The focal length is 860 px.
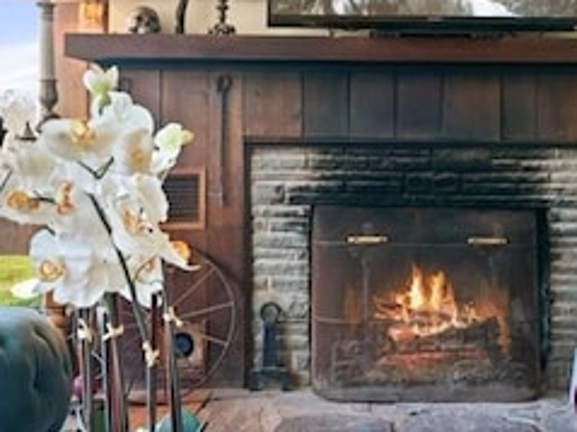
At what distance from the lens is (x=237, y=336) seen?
11.4 feet

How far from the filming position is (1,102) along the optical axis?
3.84 meters

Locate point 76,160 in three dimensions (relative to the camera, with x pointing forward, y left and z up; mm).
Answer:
(1001, 233, 65)

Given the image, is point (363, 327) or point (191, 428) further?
point (363, 327)

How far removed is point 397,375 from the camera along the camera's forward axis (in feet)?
11.1

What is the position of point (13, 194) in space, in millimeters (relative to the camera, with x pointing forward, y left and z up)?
(1017, 304, 28)

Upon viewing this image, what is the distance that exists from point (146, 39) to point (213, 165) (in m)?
0.54

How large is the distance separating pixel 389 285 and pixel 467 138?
65cm

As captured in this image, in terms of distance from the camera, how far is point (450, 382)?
3358 millimetres

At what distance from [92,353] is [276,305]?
232cm

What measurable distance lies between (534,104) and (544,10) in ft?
1.21

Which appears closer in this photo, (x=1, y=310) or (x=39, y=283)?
(x=39, y=283)

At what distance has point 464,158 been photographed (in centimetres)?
332

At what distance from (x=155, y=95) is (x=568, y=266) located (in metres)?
1.74

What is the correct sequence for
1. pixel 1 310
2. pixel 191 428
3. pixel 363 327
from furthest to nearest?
pixel 363 327, pixel 1 310, pixel 191 428

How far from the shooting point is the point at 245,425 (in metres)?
3.14

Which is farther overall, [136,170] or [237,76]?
[237,76]

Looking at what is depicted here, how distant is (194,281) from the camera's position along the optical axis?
137 inches

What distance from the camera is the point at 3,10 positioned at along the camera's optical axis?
150 inches

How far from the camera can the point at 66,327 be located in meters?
3.53

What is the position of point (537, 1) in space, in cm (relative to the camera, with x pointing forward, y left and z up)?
(309, -93, 80)

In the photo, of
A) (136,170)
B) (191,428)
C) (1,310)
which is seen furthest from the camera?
(1,310)

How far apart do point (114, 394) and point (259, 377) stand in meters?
2.39
